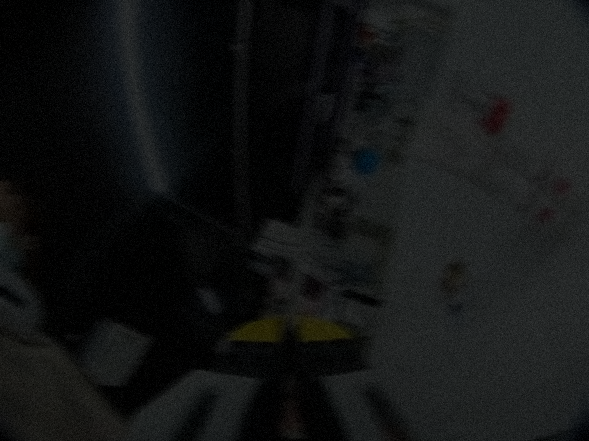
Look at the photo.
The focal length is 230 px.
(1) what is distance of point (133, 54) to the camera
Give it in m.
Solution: 0.9
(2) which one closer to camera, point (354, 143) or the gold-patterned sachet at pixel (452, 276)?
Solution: gold-patterned sachet at pixel (452, 276)
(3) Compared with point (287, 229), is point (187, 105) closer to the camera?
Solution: yep
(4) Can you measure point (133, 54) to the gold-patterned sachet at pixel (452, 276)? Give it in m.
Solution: 2.0
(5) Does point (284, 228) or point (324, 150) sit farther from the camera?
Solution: point (324, 150)
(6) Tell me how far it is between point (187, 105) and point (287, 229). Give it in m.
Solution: 3.4
